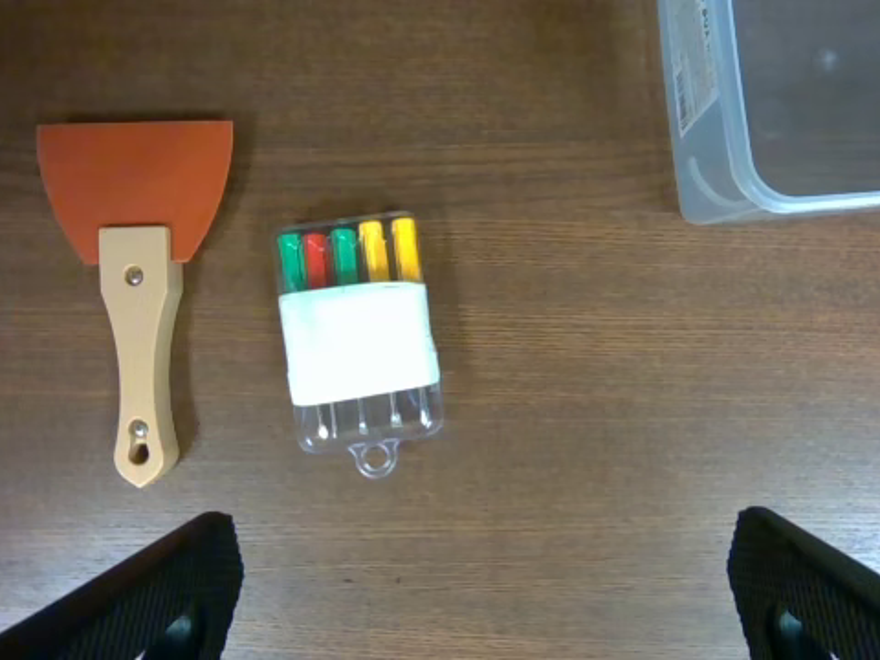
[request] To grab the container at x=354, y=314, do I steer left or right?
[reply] left
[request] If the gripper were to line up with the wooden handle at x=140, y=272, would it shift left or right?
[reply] left
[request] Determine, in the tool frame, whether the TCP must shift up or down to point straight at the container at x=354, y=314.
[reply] down
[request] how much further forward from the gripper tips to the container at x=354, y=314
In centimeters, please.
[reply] 18 centimeters
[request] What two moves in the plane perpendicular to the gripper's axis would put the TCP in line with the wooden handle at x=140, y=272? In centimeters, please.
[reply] left by 17 centimeters, then down by 3 centimeters
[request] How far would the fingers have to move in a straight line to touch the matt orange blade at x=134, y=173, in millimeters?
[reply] 287 millimeters
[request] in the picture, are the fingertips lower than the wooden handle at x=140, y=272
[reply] yes
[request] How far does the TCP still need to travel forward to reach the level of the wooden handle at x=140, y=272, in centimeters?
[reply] 21 centimeters
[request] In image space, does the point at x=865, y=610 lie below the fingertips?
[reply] yes
